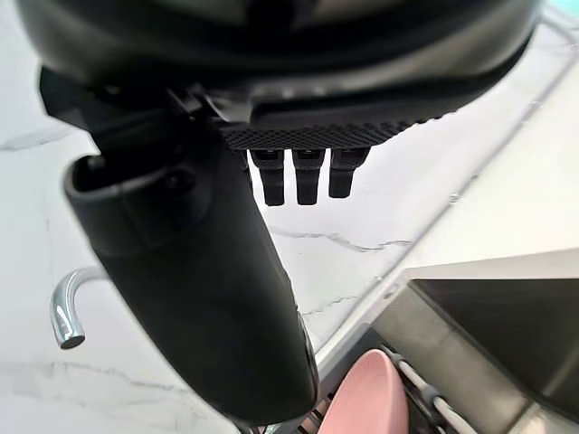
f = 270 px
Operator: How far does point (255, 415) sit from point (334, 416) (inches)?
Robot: Straight line: 11.4 inches.
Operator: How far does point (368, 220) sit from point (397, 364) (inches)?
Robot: Straight line: 11.7 inches.
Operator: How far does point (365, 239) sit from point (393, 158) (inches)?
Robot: Straight line: 6.8 inches.
